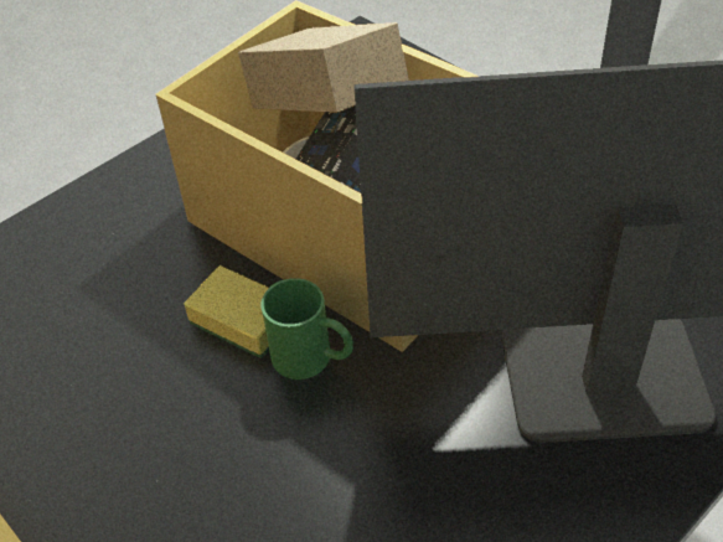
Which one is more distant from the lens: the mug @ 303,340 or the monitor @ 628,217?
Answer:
The mug, I'd say.
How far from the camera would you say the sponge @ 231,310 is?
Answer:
Roughly 1130 mm.
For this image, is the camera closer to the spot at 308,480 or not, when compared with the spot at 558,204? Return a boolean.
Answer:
false
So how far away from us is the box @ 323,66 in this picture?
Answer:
About 1054 mm.
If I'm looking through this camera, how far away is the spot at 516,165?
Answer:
That's 833 mm.
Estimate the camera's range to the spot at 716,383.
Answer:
About 1073 mm from the camera.
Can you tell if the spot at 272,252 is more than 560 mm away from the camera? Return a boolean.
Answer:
true
